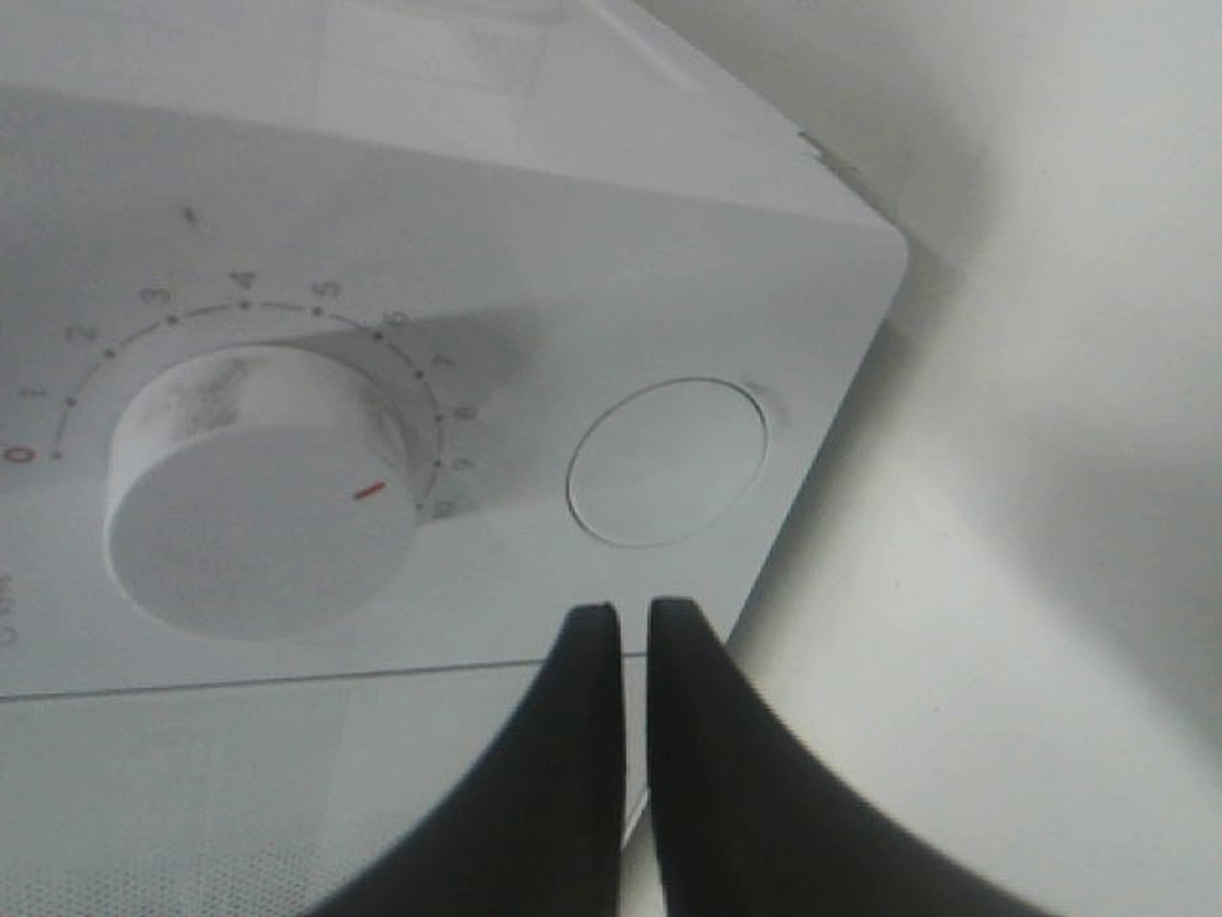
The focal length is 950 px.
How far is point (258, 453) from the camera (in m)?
0.113
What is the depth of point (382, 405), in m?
0.130
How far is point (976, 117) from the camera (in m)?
0.171
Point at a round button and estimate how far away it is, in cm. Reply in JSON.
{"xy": [669, 459], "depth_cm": 16.0}
